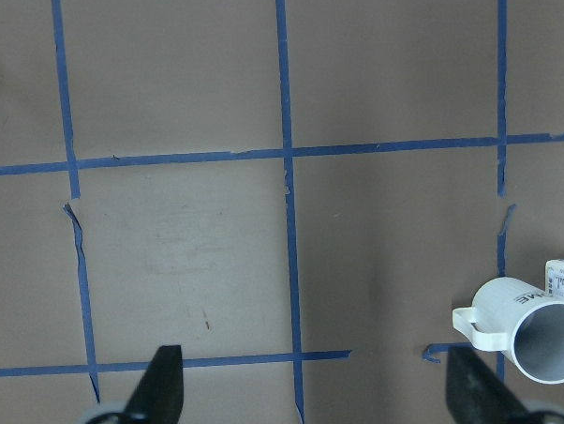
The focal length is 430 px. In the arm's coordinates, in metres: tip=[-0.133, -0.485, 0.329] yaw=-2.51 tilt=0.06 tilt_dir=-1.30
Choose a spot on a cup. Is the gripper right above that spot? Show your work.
Cup: at (513, 318)
Going straight down, the gripper lands at: (285, 234)
Gap right in the image ≈ 0.215 m
Gap up in the image ≈ -0.074 m
Image right, in the arm's axes = (cos(yaw), sin(yaw)) = (cos(-2.51), sin(-2.51)) = (-0.807, -0.590)
Image up, in the arm's axes = (-sin(yaw), cos(yaw)) = (0.590, -0.807)
Move = gap right × image right + gap up × image up = 0.215 × (-0.807, -0.590) + (-0.074) × (0.590, -0.807) = (-0.217, -0.067) m
Goal = tip + move = (-0.133, -0.485) + (-0.217, -0.067) = (-0.350, -0.552) m
Length of the move = √((-0.217)² + (-0.067)²) = 0.227 m
Lined up (within 0.02 m)? 0.227 ≥ 0.02, so no
